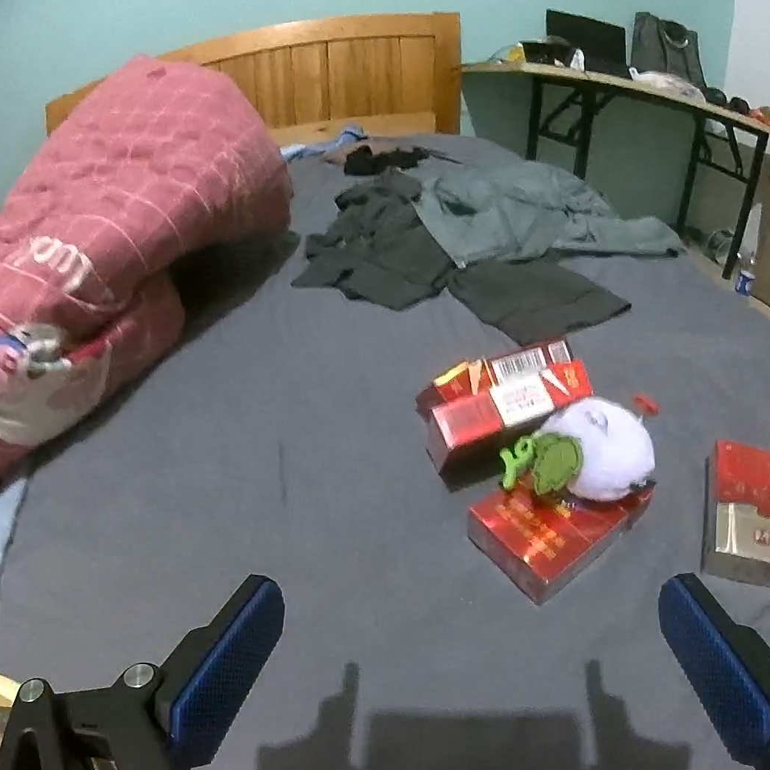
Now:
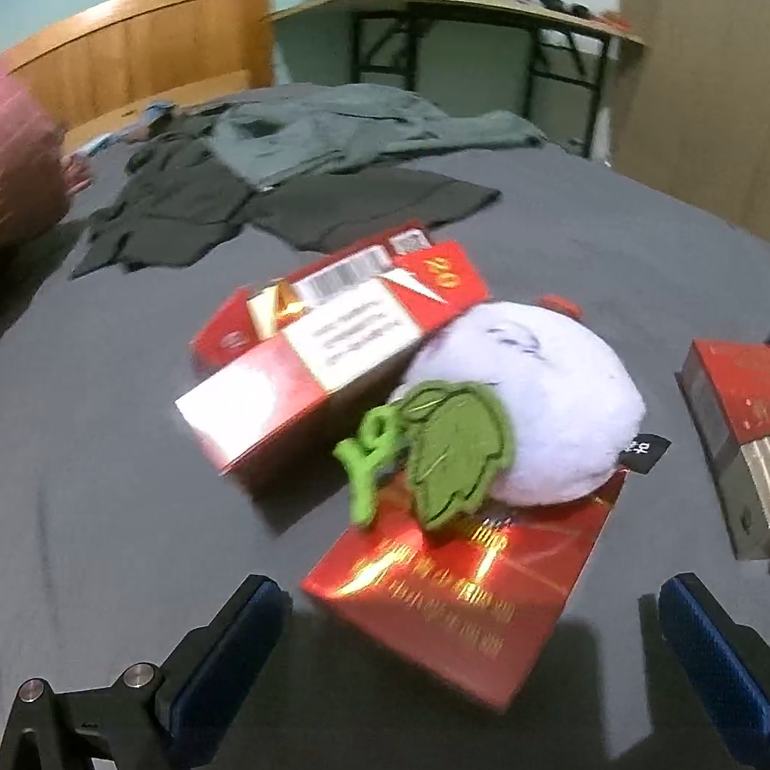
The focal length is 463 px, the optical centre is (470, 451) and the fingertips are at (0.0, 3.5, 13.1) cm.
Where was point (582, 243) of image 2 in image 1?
[676, 358]
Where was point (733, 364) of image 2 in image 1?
[735, 458]
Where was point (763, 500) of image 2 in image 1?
[717, 537]
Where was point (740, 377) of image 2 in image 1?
[735, 466]
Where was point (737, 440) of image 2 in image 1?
[716, 501]
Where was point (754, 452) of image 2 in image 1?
[723, 509]
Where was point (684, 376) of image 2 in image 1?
[709, 460]
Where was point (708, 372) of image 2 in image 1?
[717, 459]
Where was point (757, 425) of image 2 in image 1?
[734, 495]
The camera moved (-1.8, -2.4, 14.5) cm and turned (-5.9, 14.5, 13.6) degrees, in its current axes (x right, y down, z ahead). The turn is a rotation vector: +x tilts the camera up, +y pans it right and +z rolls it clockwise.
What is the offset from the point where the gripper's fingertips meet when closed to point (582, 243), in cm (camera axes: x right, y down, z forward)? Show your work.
In image 1: (676, 358)
Lens distortion: too large to triangulate
Depth ~ 30.3 cm
Right of the camera ~ 8.0 cm
Down from the camera ~ -15.0 cm
Offset = (right, down, depth) - fingertips = (8.0, -15.0, 30.3) - (0.0, 3.5, 13.1) = (8.0, -18.5, 17.2) cm
Between the fingers? no
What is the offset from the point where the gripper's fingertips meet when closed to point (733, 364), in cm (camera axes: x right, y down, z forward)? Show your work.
In image 1: (735, 458)
Lens distortion: large, but it mostly cancels out here
With the camera's turn undone = (735, 458) rotated by (5.9, -14.5, -13.6) degrees = (589, 368)
Parallax in x = 589 - 733 = -144 px
Pixels from centre = 589 - 470 = 119 px
Depth = (focal length * move right - pixels from centre * move ahead) / parallax = (463 * (-1.8) - 119 * 14.5) / (-144) = (-833.4 - 1725.5) / (-144) = -2558.9 / (-144) = 17.8 cm
Right of the camera ~ 11.6 cm
Down from the camera ~ -3.9 cm
Offset = (right, down, depth) - fingertips = (11.6, -3.9, 17.8) - (0.0, 3.5, 13.1) = (11.6, -7.4, 4.7) cm
Between the fingers? no
